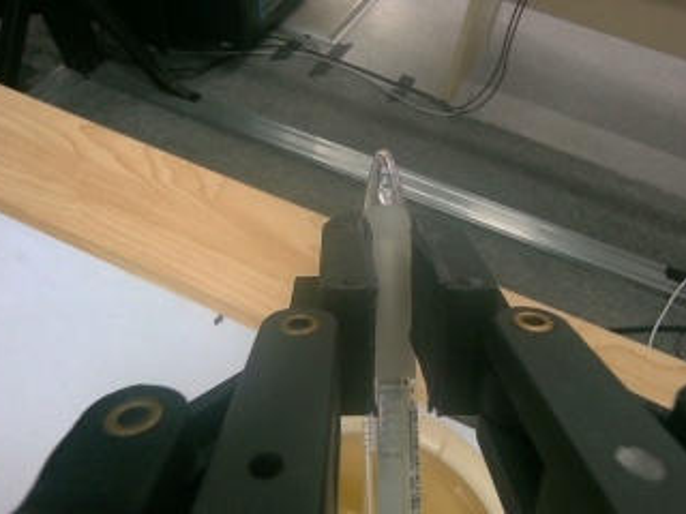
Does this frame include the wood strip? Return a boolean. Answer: true
